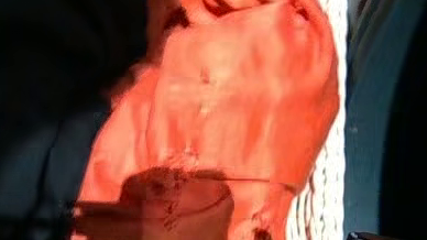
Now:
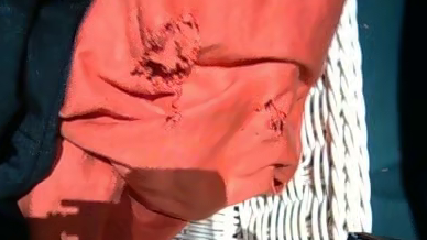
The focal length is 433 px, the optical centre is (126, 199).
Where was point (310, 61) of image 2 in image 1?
[294, 182]
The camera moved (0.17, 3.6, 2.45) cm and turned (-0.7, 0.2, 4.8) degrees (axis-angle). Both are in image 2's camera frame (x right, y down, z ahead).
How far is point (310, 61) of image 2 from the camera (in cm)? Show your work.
Same point in image 1: (294, 182)
Lens distortion: small
Without the rotation = (294, 182) rotated by (0.7, -0.2, -4.8) degrees = (290, 163)
Shift in y = 163 - 61 = 102 px
Pixels from centre = 163 - 199 = -36 px
Depth = (focal length × move down - pixels from centre × move ahead) / shift = (433 × 3.6 - (-36) × 2.45) / 102 = (1558.8 - (-88.2)) / 102 = 1647 / 102 = 16.1 cm
